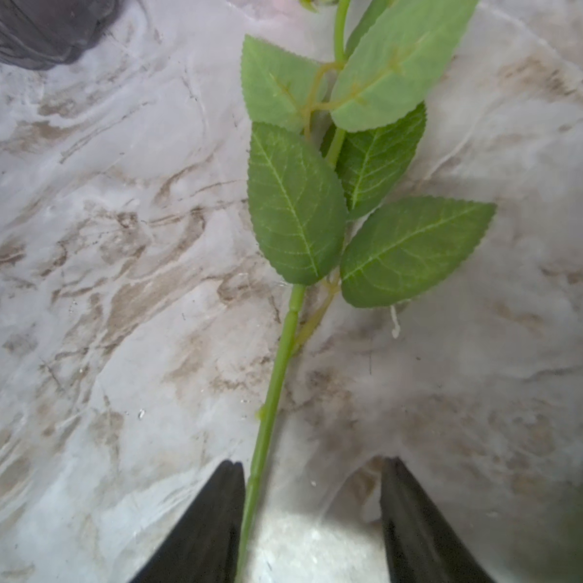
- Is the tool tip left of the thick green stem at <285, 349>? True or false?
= false
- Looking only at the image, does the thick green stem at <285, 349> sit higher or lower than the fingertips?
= higher
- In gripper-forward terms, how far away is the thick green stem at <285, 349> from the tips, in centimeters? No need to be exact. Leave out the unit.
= 4
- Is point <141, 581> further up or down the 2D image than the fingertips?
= down
